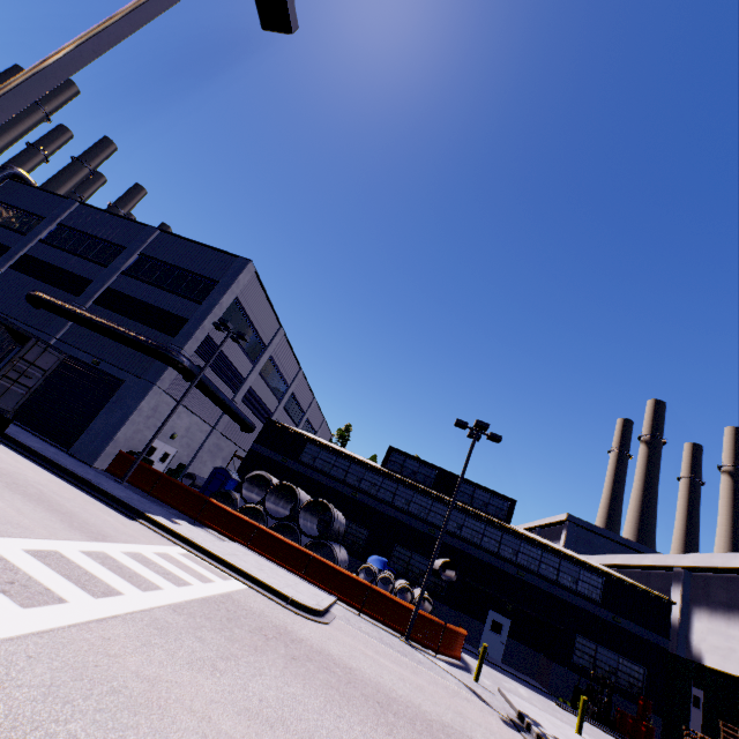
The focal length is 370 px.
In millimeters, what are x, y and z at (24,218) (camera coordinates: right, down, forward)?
(-26512, -11591, 28422)

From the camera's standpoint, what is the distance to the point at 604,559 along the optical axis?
107 feet

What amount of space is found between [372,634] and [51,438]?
64.9 ft

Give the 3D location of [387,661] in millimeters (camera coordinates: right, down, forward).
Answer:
(569, 9271, 11750)

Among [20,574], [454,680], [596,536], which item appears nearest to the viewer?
[20,574]

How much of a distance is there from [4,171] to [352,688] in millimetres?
42312

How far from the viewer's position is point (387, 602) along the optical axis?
16422mm

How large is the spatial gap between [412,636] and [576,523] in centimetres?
3621

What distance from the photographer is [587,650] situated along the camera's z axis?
2238 cm

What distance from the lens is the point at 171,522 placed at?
14555 millimetres

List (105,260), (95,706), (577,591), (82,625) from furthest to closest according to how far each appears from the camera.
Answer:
(105,260) > (577,591) > (82,625) > (95,706)

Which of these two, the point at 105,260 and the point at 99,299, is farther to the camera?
the point at 105,260

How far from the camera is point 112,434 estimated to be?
19703 mm

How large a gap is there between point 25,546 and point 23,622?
2929mm

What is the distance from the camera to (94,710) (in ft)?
13.3

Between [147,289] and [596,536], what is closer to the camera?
[147,289]

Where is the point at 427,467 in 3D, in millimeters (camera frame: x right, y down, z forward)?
(4845, 8108, 30703)

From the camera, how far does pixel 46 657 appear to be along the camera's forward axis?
446cm

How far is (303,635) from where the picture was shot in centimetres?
1005

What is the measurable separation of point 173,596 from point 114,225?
28.7 meters

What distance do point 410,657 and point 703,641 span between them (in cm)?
2029

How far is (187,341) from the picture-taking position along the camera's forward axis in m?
22.2
